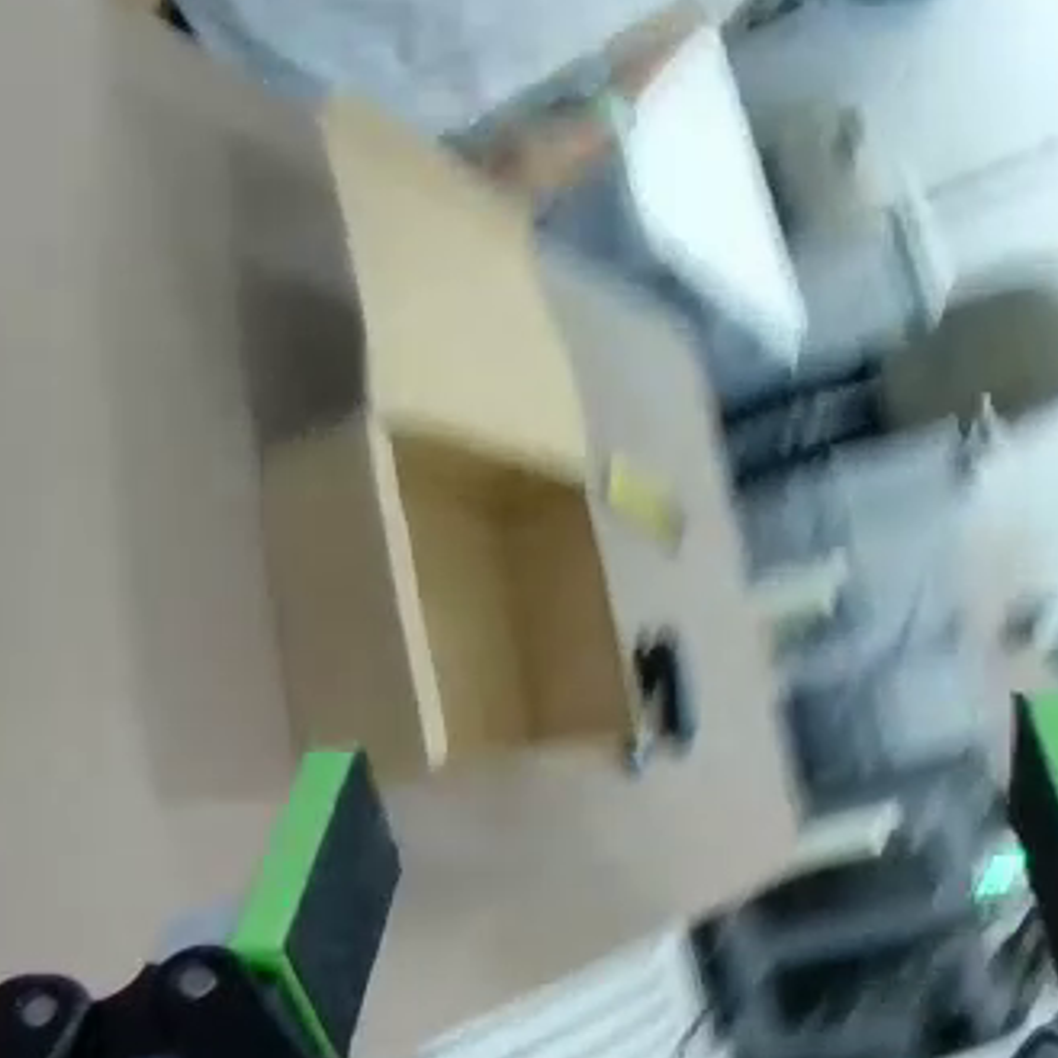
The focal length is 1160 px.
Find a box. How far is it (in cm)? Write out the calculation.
Location: (506, 647)
Edges: (374, 114), (471, 757)
Size in the image = sqrt((471 - 374)**2 + (757 - 114)**2) = 650 px
Real size ~ 40.9 cm
Distance = focal length * real size / size in the image = 1160 * 40.9 / 650 = 73.0 cm
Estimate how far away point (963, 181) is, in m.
4.469
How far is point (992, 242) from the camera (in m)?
4.388
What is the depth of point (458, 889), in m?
0.653
